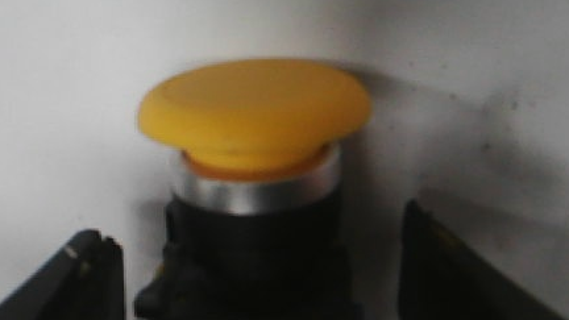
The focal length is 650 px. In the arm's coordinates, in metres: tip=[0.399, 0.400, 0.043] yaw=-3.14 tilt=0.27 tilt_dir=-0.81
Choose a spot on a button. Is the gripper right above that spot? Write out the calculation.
Button: at (257, 192)
Where the gripper would land: (261, 274)
Error right in the image ≈ 0.002 m
Error up in the image ≈ 0.019 m
Image right, in the arm's axes = (cos(yaw), sin(yaw)) = (cos(-3.14), sin(-3.14)) = (-1.000, -0.002)
Image up, in the arm's axes = (-sin(yaw), cos(yaw)) = (0.002, -1.000)
Move = error right × image right + error up × image up = 0.002 × (-1.000, -0.002) + 0.019 × (0.002, -1.000) = (-0.002, -0.019) m
Goal = tip + move = (0.399, 0.400) + (-0.002, -0.019) = (0.397, 0.381) m
Distance to move = √((-0.002)² + (-0.019)²) = 0.019 m
Lined up (within 0.02 m)? 0.019 < 0.02, so yes
